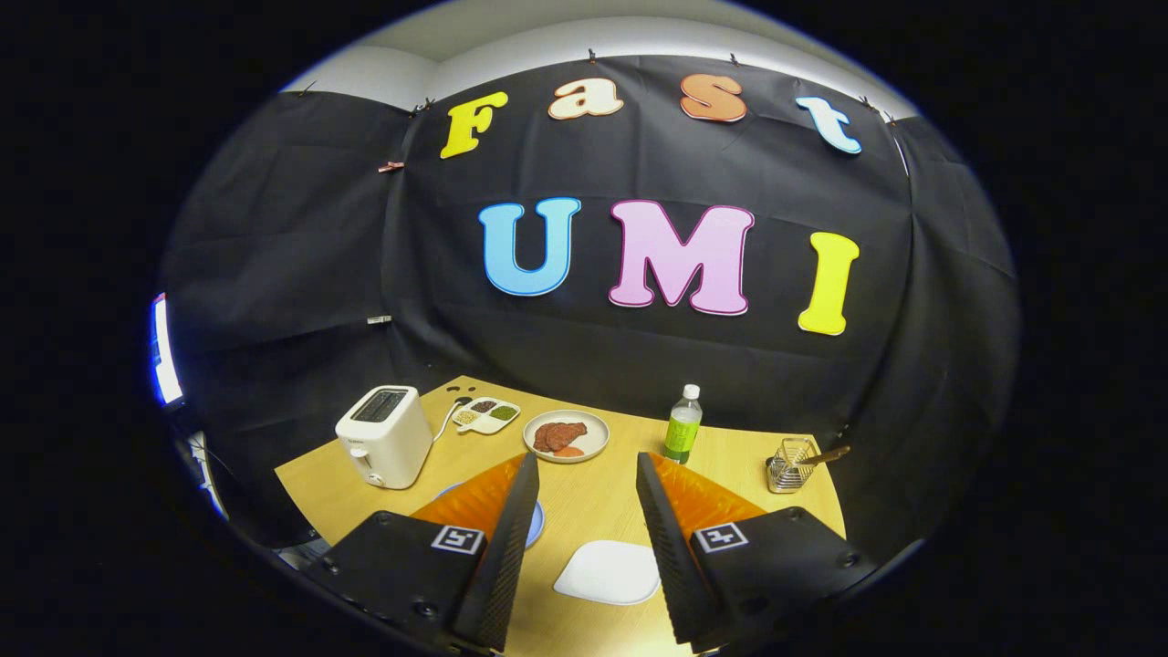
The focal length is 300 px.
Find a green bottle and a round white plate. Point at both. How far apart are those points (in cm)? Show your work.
Green bottle: pixel (687, 411), depth: about 52.7 cm
Round white plate: pixel (589, 443), depth: about 65.6 cm
Offset in the image plane: about 22.0 cm
Depth offset = 65.6 - 52.7 = 12.9 cm
Distance = sqrt(offset in the image plane^2 + depth offset^2) = sqrt(22.0^2 + 12.9^2) = 25.5 cm
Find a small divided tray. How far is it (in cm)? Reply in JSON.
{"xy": [488, 413], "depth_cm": 75.3}
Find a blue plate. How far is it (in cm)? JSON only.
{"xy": [537, 530], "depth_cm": 38.1}
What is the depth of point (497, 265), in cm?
86.2
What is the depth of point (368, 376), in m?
0.962
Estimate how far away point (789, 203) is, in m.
0.553
